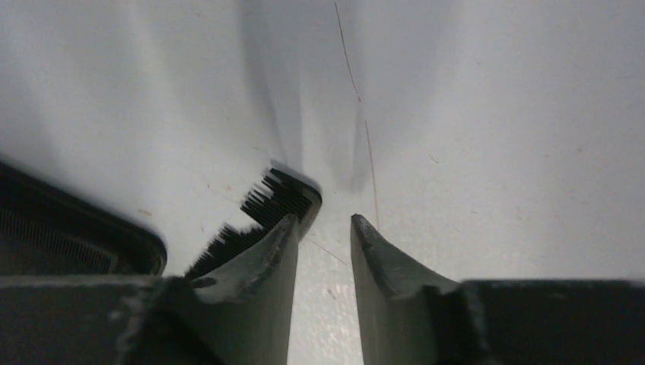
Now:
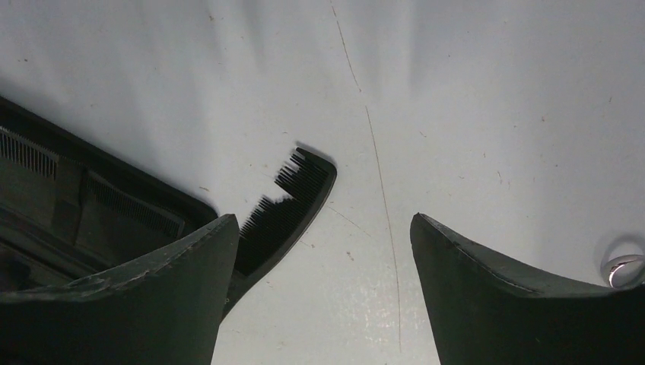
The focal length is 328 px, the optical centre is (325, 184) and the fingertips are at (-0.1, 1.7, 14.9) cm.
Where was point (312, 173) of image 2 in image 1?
[290, 200]
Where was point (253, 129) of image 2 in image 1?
[213, 142]
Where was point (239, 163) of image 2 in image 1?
[193, 183]
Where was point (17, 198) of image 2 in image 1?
out of view
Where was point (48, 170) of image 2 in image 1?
out of view
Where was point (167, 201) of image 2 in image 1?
[92, 229]
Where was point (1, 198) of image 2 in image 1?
out of view
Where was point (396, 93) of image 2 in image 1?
[406, 107]
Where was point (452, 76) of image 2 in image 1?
[480, 90]
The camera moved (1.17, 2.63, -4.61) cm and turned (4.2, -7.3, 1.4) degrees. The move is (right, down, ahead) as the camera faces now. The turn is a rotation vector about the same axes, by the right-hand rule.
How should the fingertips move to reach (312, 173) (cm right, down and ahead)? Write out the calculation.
Same point in image 1: (290, 200)
Lens distortion: small
With the camera's turn undone = (290, 200) rotated by (-4.2, 7.3, -1.4) degrees = (333, 224)
Parallax in y = 224 - 173 = 51 px
Pixels from centre = 224 - 184 = 40 px
Depth = (focal length * move down - pixels from centre * move ahead) / parallax = (328 * 2.63 - 40 * (-4.61)) / 51 = (862.64 - (-184.4)) / 51 = 1047.04 / 51 = 20.5 cm
Right of the camera = (x - centre x) * depth / focal length = (312 - 325) * 20.5 / 328 = -0.8 cm
Down from the camera = (y - centre y) * depth / focal length = (173 - 184) * 20.5 / 328 = -0.7 cm
Offset = (right, down, depth) - fingertips = (-0.8, -0.7, 20.5) - (-0.1, 1.7, 14.9) = (-0.7, -2.4, 5.6) cm
Would closing now pinch that exact spot? no
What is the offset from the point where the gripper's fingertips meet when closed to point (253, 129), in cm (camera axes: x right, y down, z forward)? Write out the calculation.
Same point in image 1: (213, 142)
Lens distortion: small
With the camera's turn undone = (213, 142) rotated by (-4.2, 7.3, -1.4) degrees = (258, 169)
Parallax in y = 169 - 129 = 40 px
Pixels from centre = 169 - 184 = -15 px
Depth = (focal length * move down - pixels from centre * move ahead) / parallax = (328 * 2.63 - (-15) * (-4.61)) / 40 = (862.64 - 69.15) / 40 = 793.49 / 40 = 19.8 cm
Right of the camera = (x - centre x) * depth / focal length = (253 - 325) * 19.8 / 328 = -4.3 cm
Down from the camera = (y - centre y) * depth / focal length = (129 - 184) * 19.8 / 328 = -3.3 cm
Offset = (right, down, depth) - fingertips = (-4.3, -3.3, 19.8) - (-0.1, 1.7, 14.9) = (-4.2, -5.0, 4.9) cm
Would closing now pinch that exact spot? no
